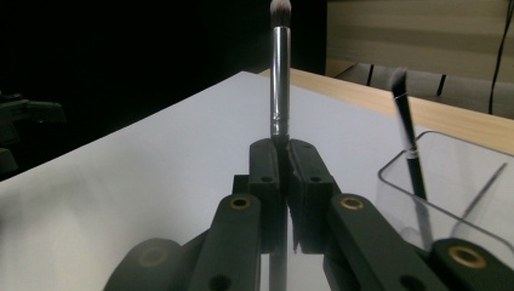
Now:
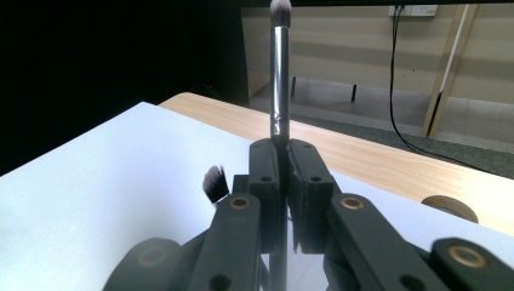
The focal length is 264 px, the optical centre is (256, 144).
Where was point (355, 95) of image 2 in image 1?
[443, 87]
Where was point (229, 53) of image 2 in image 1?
[311, 37]
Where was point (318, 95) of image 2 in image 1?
hidden
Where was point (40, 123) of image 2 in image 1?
[152, 89]
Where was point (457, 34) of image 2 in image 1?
out of view
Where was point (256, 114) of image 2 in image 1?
[353, 86]
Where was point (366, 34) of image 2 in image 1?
[469, 17]
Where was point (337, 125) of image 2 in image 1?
hidden
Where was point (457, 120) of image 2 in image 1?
out of view
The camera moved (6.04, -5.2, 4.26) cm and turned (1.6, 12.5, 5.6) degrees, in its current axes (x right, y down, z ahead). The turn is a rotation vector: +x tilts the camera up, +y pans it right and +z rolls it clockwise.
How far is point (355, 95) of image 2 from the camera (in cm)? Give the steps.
Match in image 1: (443, 87)
Lens distortion: small
Corrected for the turn = (443, 87) rotated by (-1.6, -12.5, -5.6) degrees = (361, 87)
Disparity in y = 87 - 95 = -8 px, too small to triangulate
Depth: about 177.8 cm
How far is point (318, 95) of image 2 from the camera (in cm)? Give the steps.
Match in image 1: hidden, so can't triangulate
Depth: about 187.2 cm
